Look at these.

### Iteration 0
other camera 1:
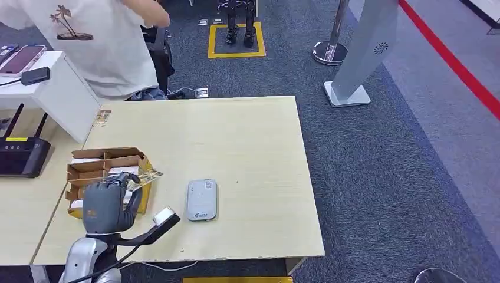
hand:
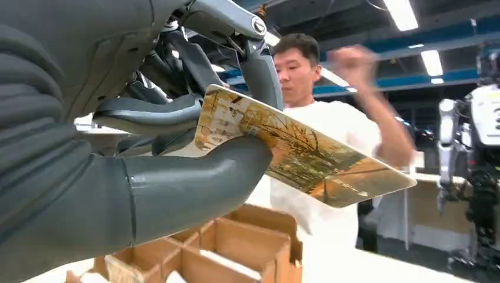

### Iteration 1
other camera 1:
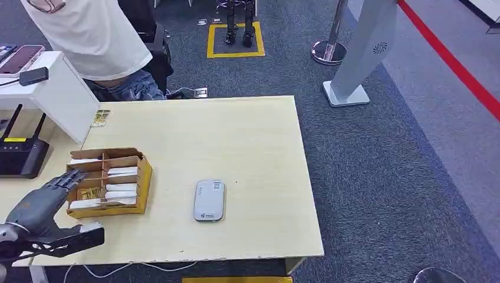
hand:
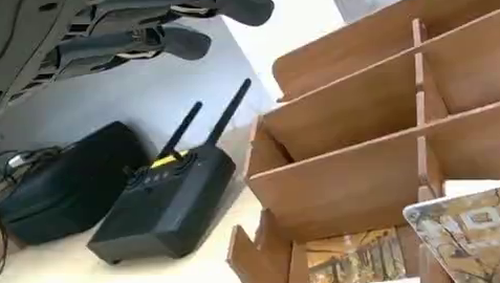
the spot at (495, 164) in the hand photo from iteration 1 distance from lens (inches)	7.2
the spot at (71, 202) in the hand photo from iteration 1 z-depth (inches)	27.2
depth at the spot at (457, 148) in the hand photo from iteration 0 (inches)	42.8
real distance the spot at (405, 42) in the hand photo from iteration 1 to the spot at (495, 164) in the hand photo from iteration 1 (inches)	3.7
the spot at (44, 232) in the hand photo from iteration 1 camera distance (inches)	28.9
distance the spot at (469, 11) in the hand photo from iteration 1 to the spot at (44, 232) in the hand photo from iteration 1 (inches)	27.9
